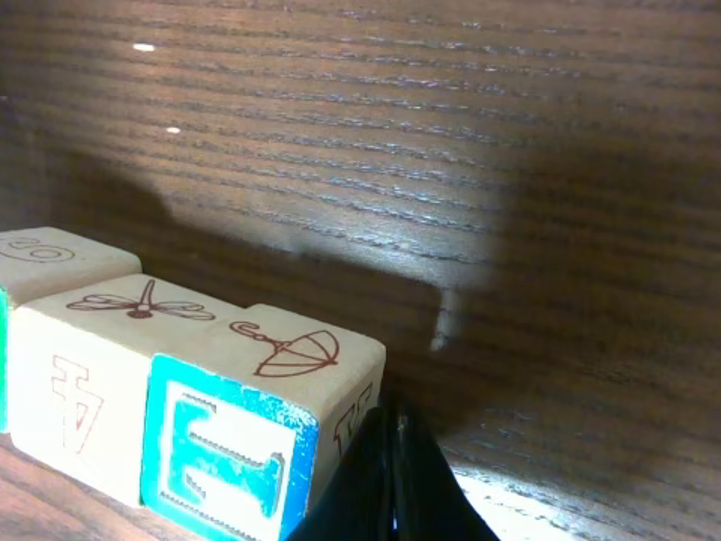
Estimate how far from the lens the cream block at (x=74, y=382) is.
Approx. 8.4cm.

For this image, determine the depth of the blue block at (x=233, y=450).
Approx. 7.5cm.

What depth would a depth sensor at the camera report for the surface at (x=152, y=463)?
Approx. 8.1cm.

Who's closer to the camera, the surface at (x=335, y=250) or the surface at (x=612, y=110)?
The surface at (x=612, y=110).

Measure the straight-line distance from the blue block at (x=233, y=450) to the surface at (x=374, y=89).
Approx. 6.4cm.

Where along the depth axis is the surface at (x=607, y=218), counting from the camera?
Approx. 7.6cm.

